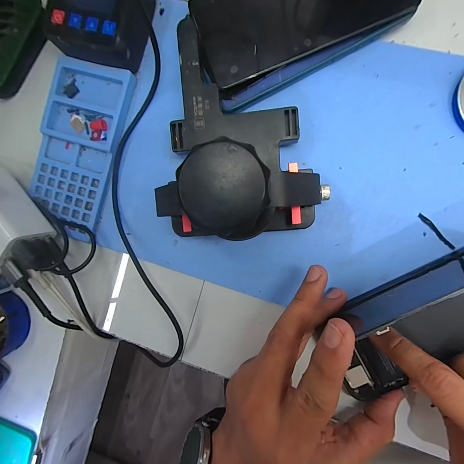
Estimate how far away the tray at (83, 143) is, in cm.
22.4
